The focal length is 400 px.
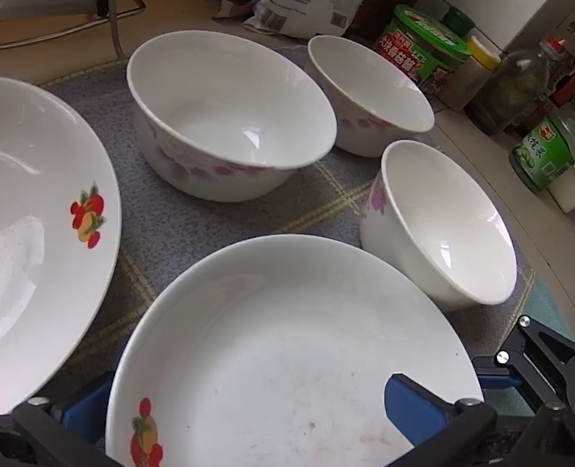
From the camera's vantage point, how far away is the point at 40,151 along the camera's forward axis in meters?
0.164

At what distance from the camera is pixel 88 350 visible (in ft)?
0.470

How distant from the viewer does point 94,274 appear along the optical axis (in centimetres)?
13.6

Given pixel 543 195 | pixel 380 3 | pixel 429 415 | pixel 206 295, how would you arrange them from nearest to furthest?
pixel 429 415 → pixel 206 295 → pixel 380 3 → pixel 543 195

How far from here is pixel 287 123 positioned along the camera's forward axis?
0.230 m

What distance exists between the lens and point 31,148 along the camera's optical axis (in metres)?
0.164

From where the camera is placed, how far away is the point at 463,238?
261mm

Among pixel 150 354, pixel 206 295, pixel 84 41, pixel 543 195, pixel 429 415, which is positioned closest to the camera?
pixel 429 415

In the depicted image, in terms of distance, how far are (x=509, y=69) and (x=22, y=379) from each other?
58.9 cm

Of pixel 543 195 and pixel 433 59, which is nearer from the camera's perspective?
pixel 433 59

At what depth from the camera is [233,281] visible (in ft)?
0.538

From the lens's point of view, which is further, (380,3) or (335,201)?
(380,3)

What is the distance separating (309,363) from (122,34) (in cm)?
27.7

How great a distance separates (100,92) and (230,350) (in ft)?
0.597

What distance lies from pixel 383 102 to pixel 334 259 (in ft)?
0.615

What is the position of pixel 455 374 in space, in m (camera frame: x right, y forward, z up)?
(0.092, 0.191, -0.073)

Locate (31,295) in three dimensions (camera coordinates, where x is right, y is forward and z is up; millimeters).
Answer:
(-105, 137, -23)

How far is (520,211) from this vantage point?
42.4 centimetres

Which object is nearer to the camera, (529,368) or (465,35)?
(529,368)

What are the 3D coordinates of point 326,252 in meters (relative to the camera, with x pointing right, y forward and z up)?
(0.018, 0.188, -0.009)

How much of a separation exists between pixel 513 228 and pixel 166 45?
37.7 cm

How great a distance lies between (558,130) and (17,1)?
57.0 centimetres

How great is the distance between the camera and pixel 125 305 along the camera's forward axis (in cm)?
16.2
